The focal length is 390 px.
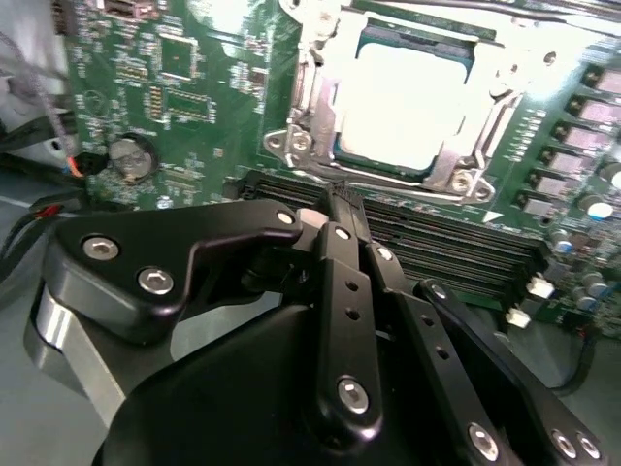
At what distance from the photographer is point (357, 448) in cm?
6.1

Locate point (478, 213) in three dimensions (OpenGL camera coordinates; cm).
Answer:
(7.7, 0.8, -17.3)

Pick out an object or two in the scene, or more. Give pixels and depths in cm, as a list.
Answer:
- cpu cover [309,92]: 15.0 cm

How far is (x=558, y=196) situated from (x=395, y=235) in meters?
0.070

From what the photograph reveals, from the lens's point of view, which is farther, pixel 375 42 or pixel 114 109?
pixel 114 109

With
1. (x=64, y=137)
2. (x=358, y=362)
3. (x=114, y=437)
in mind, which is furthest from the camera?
(x=64, y=137)

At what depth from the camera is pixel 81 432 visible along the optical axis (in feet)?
0.397

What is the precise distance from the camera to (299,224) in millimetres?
117

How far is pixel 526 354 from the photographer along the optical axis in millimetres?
186

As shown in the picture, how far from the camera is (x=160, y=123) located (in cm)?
17.5

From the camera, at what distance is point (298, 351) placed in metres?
0.077

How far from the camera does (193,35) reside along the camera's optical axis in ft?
0.496

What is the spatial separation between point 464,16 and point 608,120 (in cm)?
6.8

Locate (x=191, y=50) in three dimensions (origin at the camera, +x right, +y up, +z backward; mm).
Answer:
(-48, 73, -154)

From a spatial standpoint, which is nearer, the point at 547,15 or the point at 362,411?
the point at 362,411

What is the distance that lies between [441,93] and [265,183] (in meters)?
0.083

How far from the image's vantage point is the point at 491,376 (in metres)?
0.094

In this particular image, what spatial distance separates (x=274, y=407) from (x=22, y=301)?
146 mm
